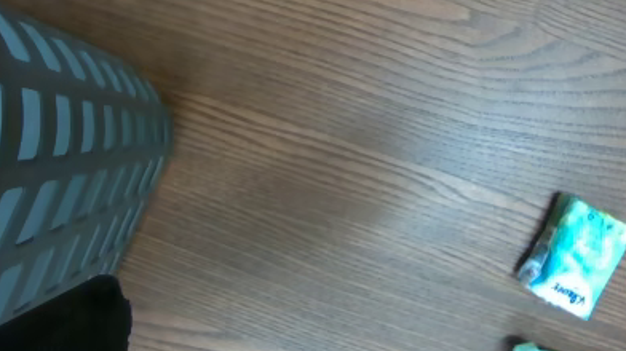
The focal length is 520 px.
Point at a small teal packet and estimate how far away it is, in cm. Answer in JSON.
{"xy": [572, 264], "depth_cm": 35.4}
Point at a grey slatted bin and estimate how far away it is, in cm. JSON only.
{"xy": [21, 128], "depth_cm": 17.4}
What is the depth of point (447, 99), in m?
0.386
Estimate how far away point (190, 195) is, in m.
0.382
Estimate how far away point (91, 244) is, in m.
0.283
